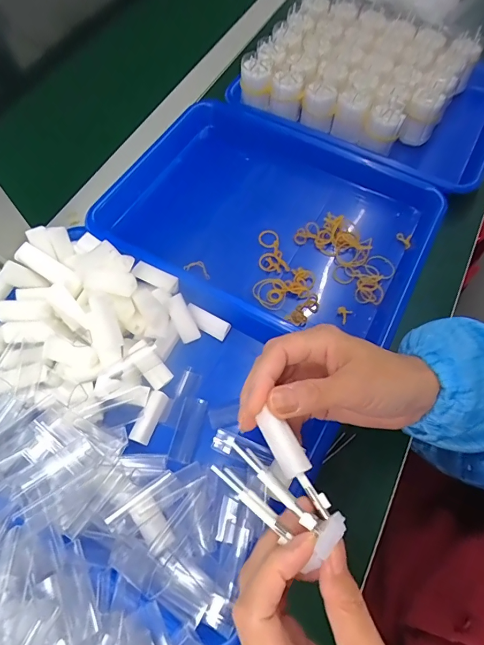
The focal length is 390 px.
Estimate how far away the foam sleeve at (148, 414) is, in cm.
34.1
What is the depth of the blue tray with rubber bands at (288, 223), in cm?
43.7
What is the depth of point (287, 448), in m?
0.237
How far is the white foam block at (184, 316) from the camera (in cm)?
37.3
